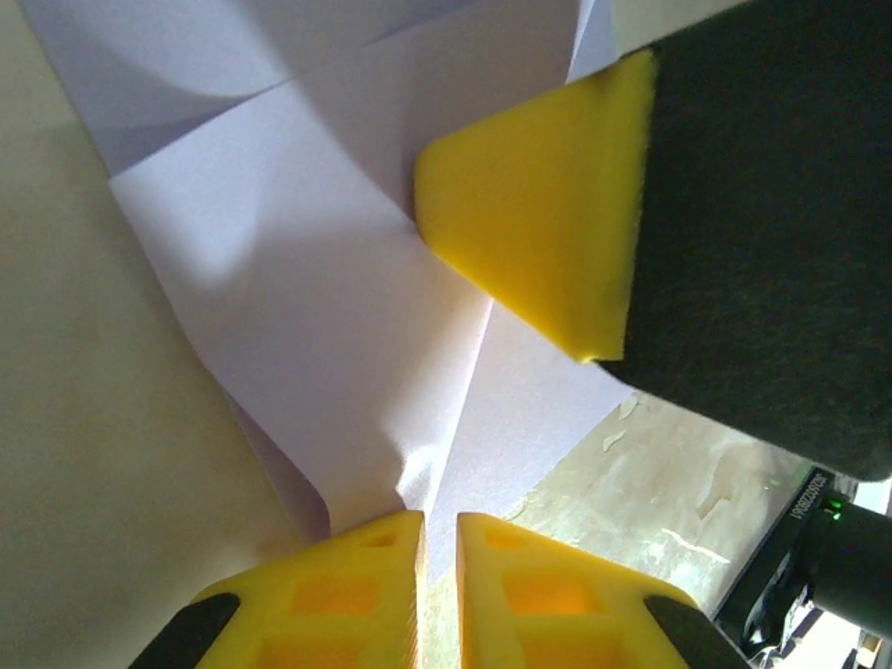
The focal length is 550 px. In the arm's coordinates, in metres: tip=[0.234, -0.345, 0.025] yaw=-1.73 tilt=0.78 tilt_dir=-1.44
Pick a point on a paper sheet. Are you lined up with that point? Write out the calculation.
Paper sheet: at (360, 354)
Where the gripper would land if lowered vertically: (405, 516)
Offset right in the picture: about -0.008 m
Offset up in the picture: about 0.033 m
Picture right, in the arm's axes = (cos(yaw), sin(yaw)) = (cos(-1.73), sin(-1.73)) = (-0.159, -0.987)
Picture up, in the arm's axes = (-sin(yaw), cos(yaw)) = (0.987, -0.159)
Move = offset right * picture right + offset up * picture up = -0.008 * (-0.159, -0.987) + 0.033 * (0.987, -0.159) = (0.034, 0.003) m
Target = tip + move = (0.234, -0.345) + (0.034, 0.003) = (0.268, -0.342) m
Length of the move = sqrt(0.034^2 + 0.003^2) = 0.034 m
Lined up (within 0.02 m)? 0.034 >= 0.02, so no
